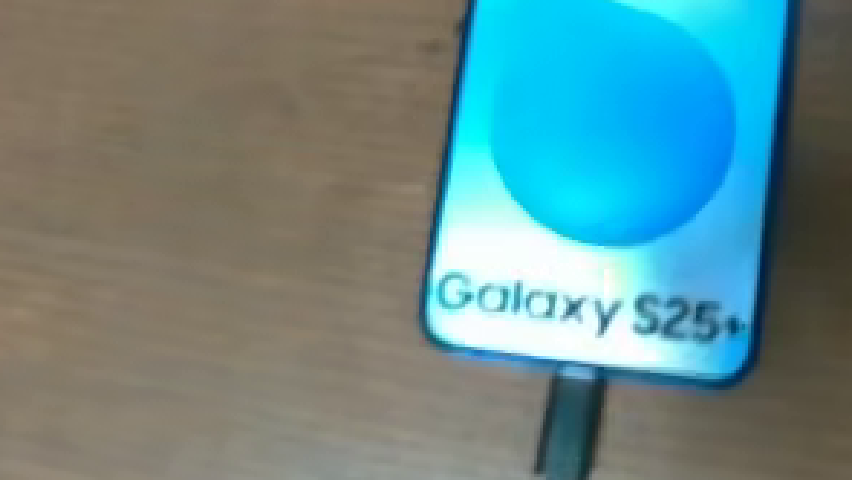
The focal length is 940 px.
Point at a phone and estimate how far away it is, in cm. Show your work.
Pixel: (532, 255)
Endpoints: (466, 36), (790, 76)
Span in pixels = √((790 − 466)² + (76 − 36)²) = 326 px
Actual span ≈ 7.3 cm
Distance = focal length × actual span / span in pixels = 940 × 7.3 / 326 = 21.0 cm
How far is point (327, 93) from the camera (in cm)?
23.0
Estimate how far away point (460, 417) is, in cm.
21.3
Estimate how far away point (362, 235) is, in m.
0.22
